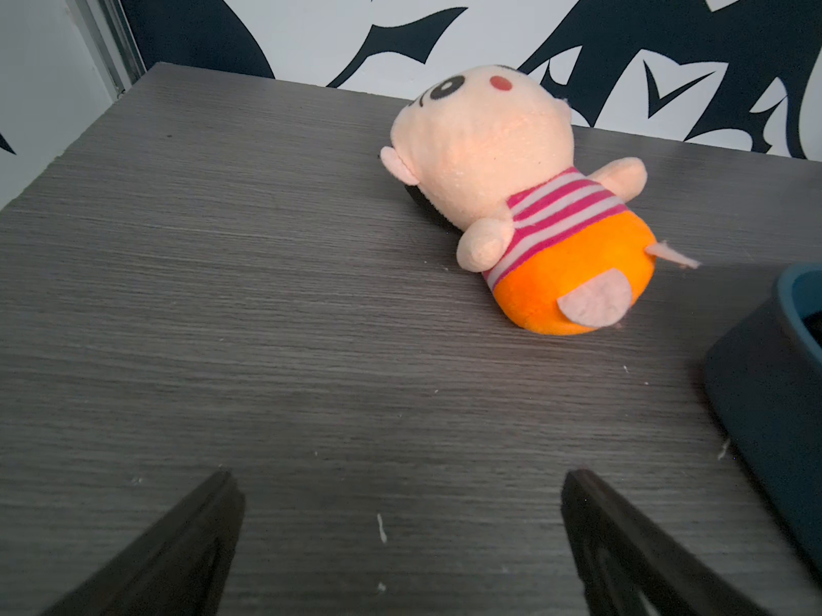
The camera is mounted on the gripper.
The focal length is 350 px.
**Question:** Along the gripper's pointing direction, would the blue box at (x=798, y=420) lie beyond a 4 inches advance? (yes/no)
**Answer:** no

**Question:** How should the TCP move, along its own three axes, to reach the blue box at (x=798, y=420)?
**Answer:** 7.2 inches to the right / 1.1 inches down / 2.0 inches forward

